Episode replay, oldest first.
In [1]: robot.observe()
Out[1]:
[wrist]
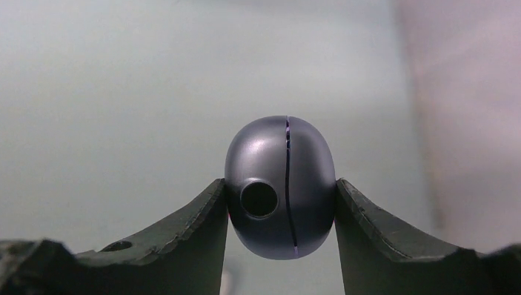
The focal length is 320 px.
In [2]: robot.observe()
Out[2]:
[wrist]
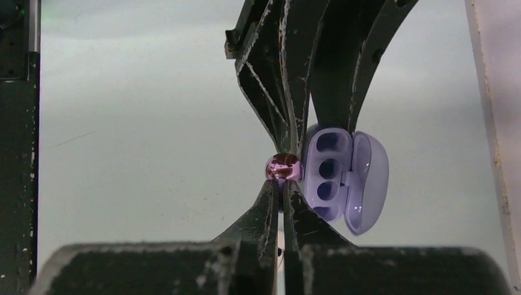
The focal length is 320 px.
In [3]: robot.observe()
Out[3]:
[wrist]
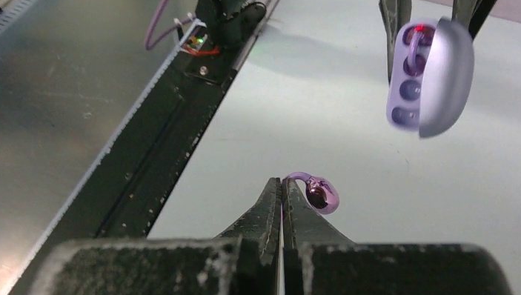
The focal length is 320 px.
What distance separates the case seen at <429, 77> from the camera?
15.4 centimeters
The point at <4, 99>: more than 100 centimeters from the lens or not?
no
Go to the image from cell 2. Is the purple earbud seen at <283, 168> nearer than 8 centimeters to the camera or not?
no
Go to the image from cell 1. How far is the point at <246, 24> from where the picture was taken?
44.5 centimeters
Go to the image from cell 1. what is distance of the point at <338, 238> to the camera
13.6 centimeters
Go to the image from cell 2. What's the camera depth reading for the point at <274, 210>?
10.4 centimeters
